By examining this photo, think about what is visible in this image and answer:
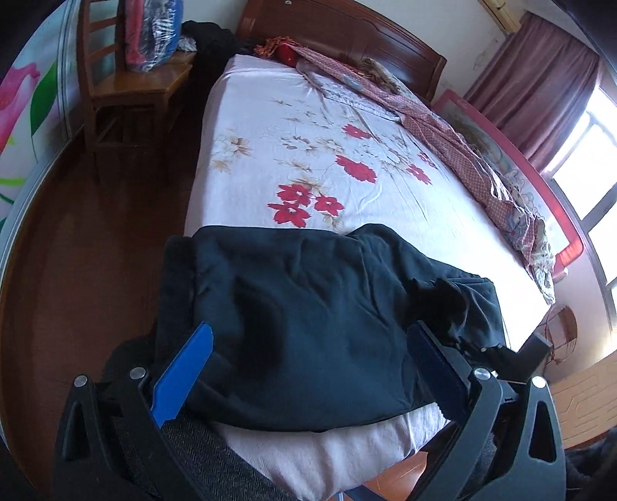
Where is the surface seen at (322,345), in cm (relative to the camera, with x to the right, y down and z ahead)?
(1.4, 8.4, 21.8)

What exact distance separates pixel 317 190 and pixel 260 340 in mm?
272

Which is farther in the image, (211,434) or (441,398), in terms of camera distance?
(211,434)

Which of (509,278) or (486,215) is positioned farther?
(486,215)

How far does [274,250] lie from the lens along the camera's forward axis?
25.6cm

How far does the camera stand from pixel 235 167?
34.3 centimetres

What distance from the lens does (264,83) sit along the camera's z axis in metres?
0.642

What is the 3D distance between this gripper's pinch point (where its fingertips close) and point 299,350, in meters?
0.087

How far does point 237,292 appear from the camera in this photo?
0.693 ft

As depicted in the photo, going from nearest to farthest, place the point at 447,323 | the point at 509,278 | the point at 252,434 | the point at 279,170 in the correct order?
the point at 252,434 < the point at 447,323 < the point at 279,170 < the point at 509,278

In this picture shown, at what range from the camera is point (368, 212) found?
41.2 cm

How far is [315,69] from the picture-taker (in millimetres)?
945

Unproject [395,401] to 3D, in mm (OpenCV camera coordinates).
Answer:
(101, 164, 225)

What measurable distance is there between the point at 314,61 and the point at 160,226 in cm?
110.4

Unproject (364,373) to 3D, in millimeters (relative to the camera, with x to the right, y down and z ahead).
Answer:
(60, 121, 226)

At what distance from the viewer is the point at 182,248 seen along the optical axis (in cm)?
20.1

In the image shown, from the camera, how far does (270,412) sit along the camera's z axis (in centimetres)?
16.1

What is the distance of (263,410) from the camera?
16.0 cm

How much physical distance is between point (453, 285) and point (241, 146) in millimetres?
419

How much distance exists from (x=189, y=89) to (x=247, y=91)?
72.0 cm

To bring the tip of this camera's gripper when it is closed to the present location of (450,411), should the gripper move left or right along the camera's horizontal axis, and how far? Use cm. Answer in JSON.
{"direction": "right", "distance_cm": 5.3}

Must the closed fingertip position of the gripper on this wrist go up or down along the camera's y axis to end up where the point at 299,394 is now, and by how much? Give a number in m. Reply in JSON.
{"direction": "down", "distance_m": 0.081}

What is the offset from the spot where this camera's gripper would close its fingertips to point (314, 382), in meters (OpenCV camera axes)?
(0.006, 0.076, 0.061)

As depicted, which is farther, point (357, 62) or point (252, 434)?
point (357, 62)

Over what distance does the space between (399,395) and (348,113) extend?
0.868 metres

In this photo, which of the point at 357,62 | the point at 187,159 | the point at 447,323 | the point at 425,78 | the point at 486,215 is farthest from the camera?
the point at 425,78

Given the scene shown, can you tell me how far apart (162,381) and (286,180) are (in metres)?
0.353
